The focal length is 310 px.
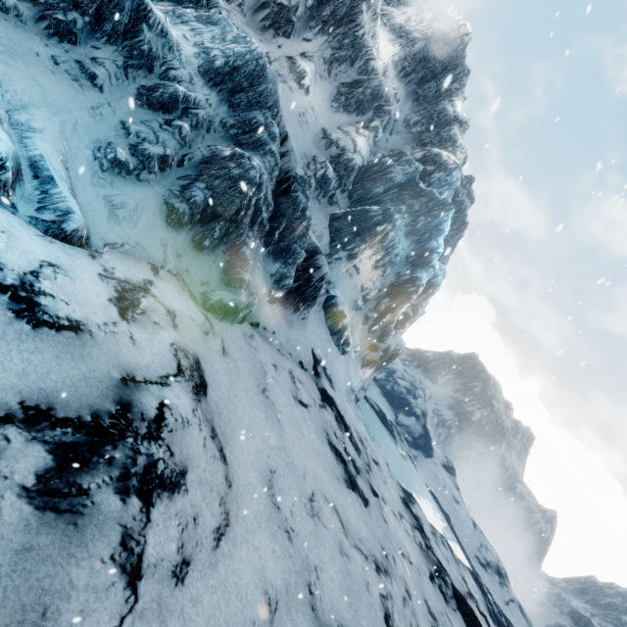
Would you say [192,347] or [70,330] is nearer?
[70,330]

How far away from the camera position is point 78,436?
11.0 ft

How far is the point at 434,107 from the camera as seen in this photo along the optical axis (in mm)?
31953

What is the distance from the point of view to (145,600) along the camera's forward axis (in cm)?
300

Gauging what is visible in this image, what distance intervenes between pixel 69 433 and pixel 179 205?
5.74 meters

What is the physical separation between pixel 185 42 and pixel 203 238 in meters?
5.29

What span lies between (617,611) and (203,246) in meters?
112

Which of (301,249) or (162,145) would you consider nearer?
(162,145)

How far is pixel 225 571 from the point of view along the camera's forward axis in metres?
4.10

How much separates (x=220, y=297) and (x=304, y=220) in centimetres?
510

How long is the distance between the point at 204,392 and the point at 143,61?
24.8ft

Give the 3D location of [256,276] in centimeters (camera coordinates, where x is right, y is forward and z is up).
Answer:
(-190, 1039, 122)

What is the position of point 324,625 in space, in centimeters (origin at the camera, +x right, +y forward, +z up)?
(19, 529, -526)

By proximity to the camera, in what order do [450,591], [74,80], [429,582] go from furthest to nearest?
[450,591] → [429,582] → [74,80]

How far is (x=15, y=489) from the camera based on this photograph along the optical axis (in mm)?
2691

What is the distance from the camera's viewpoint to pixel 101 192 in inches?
236

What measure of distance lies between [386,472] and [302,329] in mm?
9565

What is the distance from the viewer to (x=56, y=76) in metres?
5.82

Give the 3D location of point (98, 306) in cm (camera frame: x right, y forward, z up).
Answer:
(-320, 467, 11)

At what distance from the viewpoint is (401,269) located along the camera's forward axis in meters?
25.0

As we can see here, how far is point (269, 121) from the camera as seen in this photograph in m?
9.91

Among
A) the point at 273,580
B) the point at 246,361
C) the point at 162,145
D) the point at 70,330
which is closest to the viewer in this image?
the point at 70,330

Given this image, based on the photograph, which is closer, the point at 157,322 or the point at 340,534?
the point at 157,322
